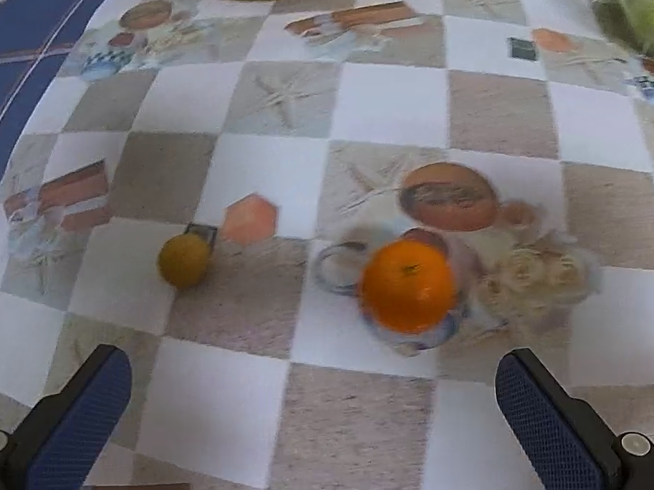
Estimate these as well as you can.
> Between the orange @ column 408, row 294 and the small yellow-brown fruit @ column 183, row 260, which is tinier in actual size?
the small yellow-brown fruit
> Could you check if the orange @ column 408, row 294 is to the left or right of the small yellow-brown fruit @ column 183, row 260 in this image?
right
